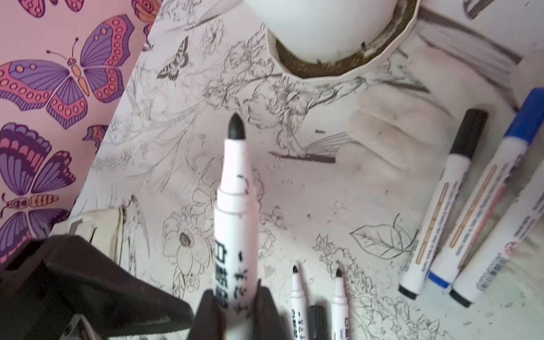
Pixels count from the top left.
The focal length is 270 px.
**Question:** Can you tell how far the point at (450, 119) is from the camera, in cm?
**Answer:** Roughly 23.9 cm.

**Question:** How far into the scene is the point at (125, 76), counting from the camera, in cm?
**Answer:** I'd say 58.7 cm.

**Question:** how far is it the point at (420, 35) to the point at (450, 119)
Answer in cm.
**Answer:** Somewhere around 8.4 cm.

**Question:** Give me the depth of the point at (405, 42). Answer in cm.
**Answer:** 27.3 cm from the camera.

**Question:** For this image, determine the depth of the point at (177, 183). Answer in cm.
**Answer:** About 38.7 cm.

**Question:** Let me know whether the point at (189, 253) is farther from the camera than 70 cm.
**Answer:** No.

